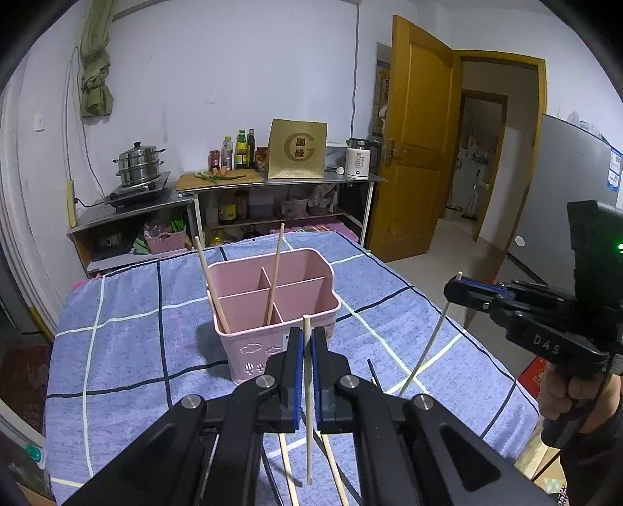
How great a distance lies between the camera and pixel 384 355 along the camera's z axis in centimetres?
34.8

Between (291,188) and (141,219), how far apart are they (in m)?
1.018

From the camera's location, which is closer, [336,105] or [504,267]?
[504,267]

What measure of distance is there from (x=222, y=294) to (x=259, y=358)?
0.324 ft

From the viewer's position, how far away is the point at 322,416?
0.219 feet

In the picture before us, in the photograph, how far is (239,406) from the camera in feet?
0.217

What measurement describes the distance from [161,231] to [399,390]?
120.5 centimetres

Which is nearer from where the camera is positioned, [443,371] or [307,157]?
[443,371]

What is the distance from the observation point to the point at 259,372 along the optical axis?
29.2cm

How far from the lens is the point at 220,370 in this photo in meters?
0.306

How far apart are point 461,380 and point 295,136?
1158 mm

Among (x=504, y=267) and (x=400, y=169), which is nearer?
(x=504, y=267)

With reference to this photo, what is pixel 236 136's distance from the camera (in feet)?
4.278

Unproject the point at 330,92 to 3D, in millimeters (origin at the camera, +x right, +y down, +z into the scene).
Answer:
(151, -1271, 1331)

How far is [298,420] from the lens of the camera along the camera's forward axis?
0.225 ft

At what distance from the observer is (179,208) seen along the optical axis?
1.052 meters

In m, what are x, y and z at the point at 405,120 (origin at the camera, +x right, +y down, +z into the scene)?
(0.643, -1.007, 1.258)
